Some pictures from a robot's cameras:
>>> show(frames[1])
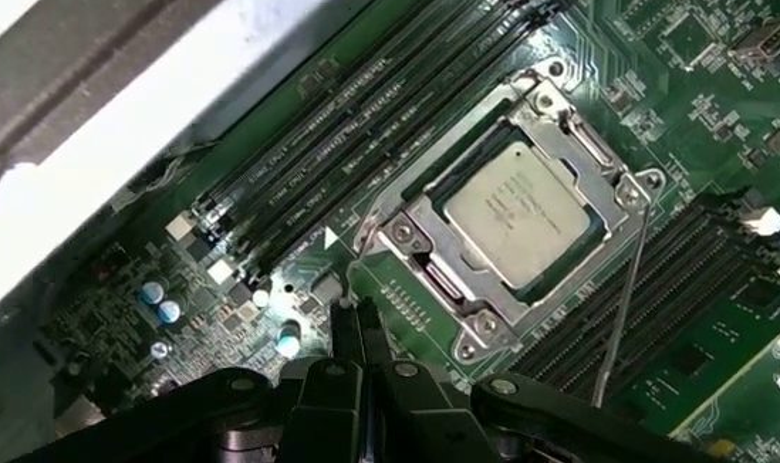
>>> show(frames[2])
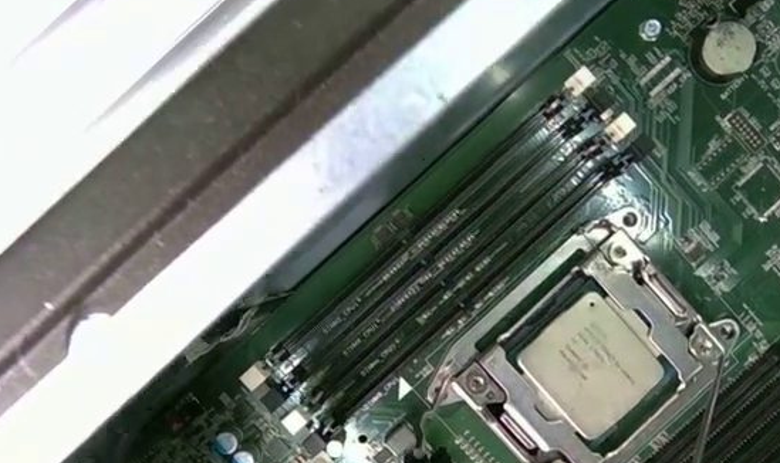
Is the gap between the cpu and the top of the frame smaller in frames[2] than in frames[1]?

no

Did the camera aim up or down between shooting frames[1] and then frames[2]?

up

